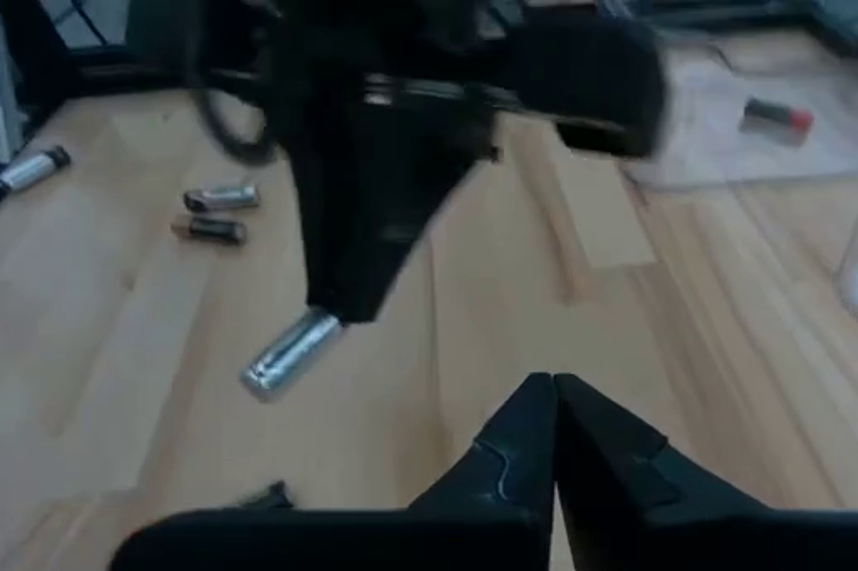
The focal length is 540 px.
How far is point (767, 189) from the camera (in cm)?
36.8
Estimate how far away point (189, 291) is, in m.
0.32
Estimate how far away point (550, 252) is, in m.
0.33
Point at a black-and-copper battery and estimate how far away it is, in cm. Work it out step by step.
Position in the image: (214, 199)
Edges: (184, 202), (257, 196)
Size in the image = sqrt((257 - 184)^2 + (202 - 196)^2) = 73 px
Real size ≈ 5.0 cm
Distance from the camera = focal length * real size / size in the image = 540 * 5.0 / 73 = 37.0 cm
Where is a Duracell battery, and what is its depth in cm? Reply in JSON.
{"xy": [199, 227], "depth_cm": 35.2}
